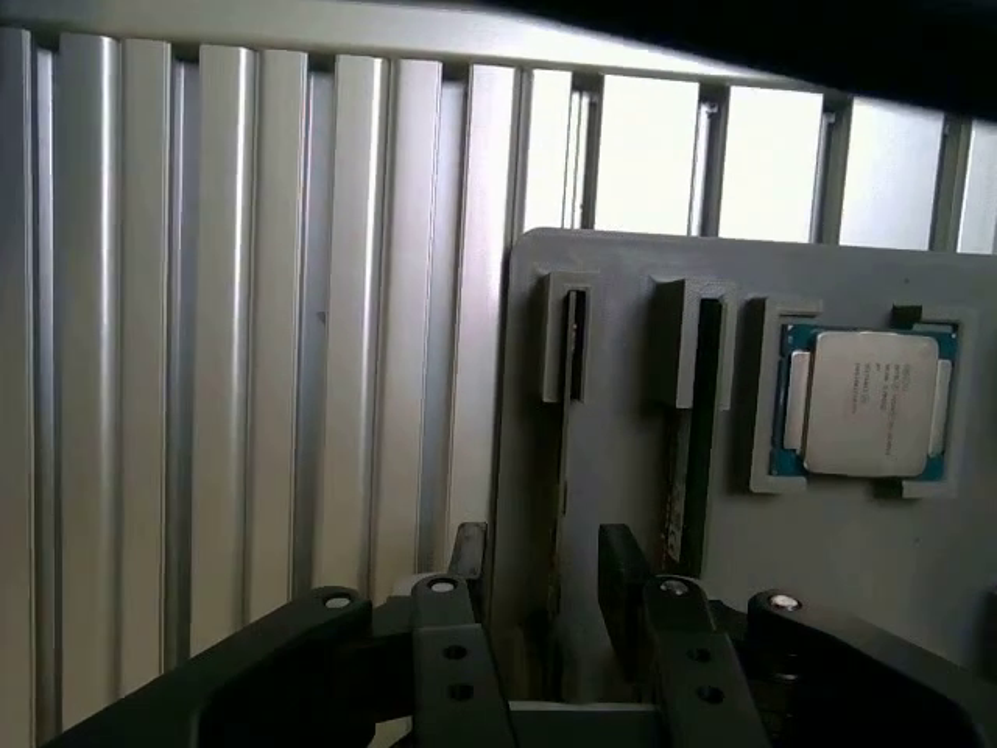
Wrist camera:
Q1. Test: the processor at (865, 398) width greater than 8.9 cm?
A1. No

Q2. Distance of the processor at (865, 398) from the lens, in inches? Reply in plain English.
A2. The processor at (865, 398) sits 7.0 in from the camera.

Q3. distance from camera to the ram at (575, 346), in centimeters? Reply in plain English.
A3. The z-distance from the camera to the ram at (575, 346) is 16.9 cm.

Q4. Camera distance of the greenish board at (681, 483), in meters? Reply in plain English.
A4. Measured from the camera, the greenish board at (681, 483) is 0.180 m away.

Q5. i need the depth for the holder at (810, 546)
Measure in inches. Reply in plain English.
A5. Relative to the camera, the holder at (810, 546) sits at a depth of 7.7 in.

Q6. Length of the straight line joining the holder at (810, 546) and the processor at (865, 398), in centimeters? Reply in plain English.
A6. The direct distance between the holder at (810, 546) and the processor at (865, 398) works out to 5.2 cm.

